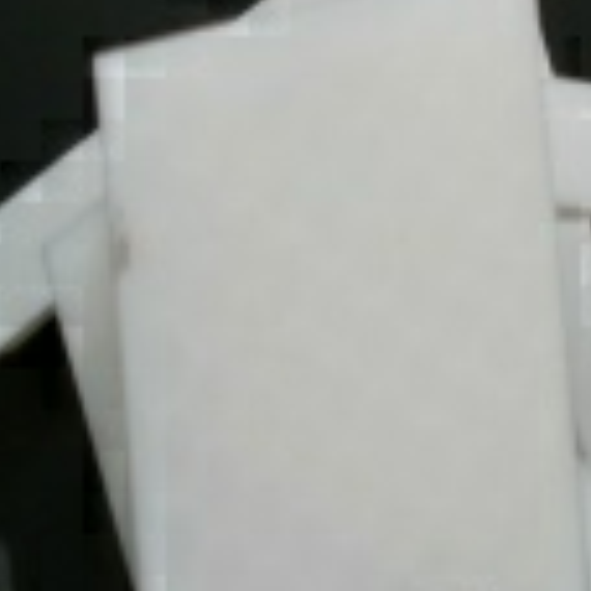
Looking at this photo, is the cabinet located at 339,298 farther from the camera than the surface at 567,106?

no

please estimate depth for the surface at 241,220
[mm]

around 103 millimeters

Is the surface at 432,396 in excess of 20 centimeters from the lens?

no

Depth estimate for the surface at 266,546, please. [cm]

around 10.4 centimeters

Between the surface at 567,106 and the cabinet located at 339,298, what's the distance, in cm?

around 5.9 centimeters

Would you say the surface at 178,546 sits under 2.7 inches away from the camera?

no

